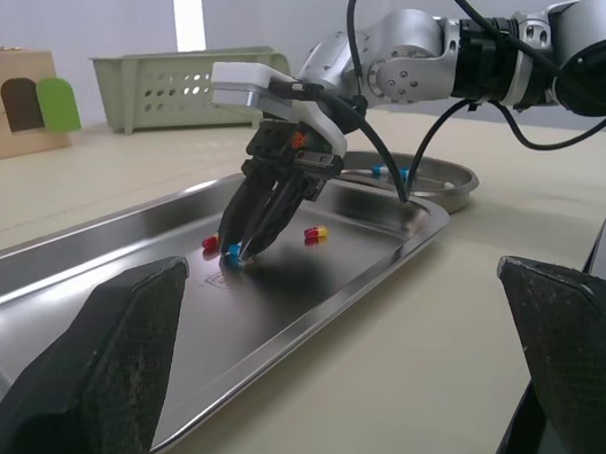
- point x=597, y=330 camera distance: 0.070 metres
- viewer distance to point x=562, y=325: 0.079 metres
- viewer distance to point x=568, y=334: 0.077 metres
